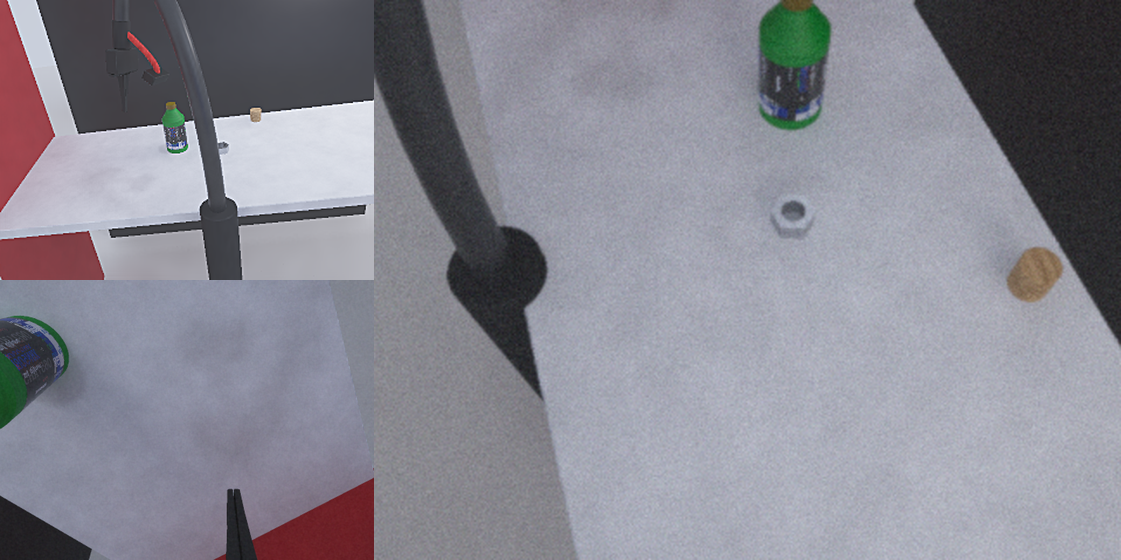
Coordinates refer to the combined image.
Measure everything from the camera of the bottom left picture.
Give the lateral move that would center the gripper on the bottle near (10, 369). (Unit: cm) left 15.2 centimetres
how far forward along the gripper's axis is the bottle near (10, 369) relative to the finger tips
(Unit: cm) around 7.5 centimetres
